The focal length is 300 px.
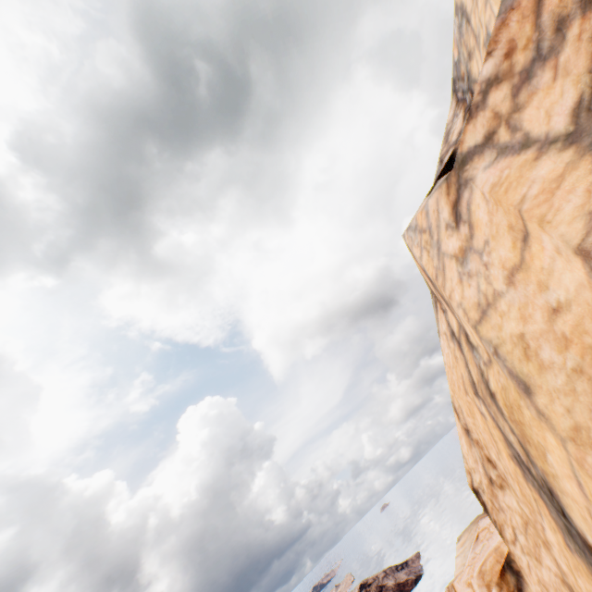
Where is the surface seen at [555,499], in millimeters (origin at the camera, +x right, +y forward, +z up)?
(2522, 2877, -1973)

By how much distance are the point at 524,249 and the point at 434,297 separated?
4.70m

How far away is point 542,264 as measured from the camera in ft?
6.80

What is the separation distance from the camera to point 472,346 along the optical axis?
4.08 m

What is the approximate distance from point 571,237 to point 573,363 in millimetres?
857

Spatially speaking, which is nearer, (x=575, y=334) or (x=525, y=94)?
(x=575, y=334)

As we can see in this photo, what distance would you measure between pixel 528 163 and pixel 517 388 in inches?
73.5

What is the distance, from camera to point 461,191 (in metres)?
3.06

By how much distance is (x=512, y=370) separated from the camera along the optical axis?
2656mm

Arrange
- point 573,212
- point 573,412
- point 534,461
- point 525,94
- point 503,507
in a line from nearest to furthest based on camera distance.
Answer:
point 573,212 → point 573,412 → point 525,94 → point 534,461 → point 503,507

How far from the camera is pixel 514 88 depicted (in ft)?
7.38

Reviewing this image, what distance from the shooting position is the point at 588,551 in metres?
2.60

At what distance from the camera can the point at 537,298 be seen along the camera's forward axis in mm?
2176

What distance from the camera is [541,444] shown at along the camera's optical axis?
2.61 meters

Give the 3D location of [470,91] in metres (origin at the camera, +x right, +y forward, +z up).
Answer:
(3.17, 5.38, 3.72)

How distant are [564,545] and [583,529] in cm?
116

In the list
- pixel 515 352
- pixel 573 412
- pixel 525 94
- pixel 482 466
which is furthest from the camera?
pixel 482 466

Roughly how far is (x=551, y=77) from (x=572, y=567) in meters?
4.91

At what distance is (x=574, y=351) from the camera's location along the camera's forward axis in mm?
1912

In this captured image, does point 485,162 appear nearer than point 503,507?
Yes

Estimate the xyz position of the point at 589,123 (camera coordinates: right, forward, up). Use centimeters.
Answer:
(177, 178, 104)

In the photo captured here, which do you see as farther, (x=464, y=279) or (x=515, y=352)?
(x=464, y=279)

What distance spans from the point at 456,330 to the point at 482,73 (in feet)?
11.9
